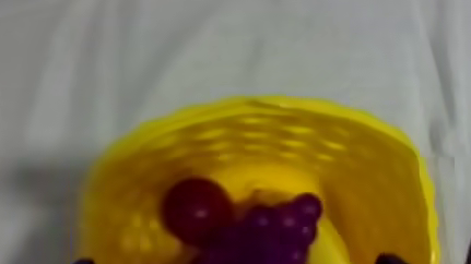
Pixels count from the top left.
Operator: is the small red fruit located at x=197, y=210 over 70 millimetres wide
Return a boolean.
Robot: False
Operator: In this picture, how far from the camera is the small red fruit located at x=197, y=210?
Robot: 289 millimetres
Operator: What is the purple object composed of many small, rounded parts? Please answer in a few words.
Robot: A bunch of grapes
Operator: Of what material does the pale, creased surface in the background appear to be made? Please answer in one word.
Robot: Fabric
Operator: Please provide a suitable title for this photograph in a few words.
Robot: Fruit in a Yellow Basket
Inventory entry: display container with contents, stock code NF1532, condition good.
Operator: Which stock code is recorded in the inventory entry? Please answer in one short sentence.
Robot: The recorded stock code is NF1532.
